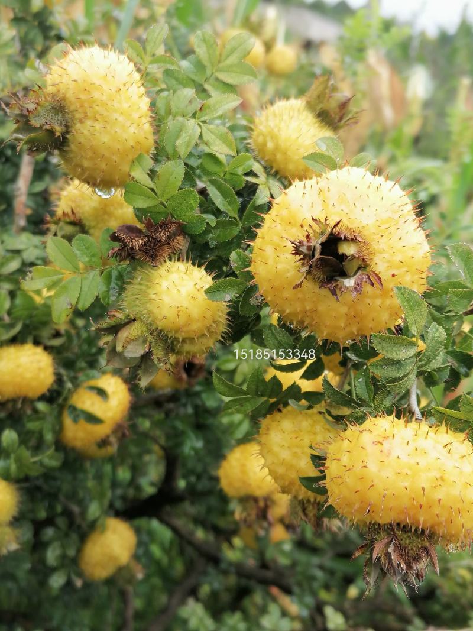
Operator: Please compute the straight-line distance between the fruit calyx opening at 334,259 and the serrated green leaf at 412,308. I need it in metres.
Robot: Around 0.025 m.
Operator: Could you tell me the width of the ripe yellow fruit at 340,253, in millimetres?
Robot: Around 38 mm, I'd say.
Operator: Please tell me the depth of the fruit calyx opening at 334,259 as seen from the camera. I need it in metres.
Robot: 0.174 m.
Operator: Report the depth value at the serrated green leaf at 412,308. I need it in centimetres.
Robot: Somewhere near 18.6 cm.
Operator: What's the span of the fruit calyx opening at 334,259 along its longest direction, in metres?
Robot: Roughly 0.022 m at its longest.
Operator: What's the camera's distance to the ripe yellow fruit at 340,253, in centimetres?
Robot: Maybe 17.5 cm.
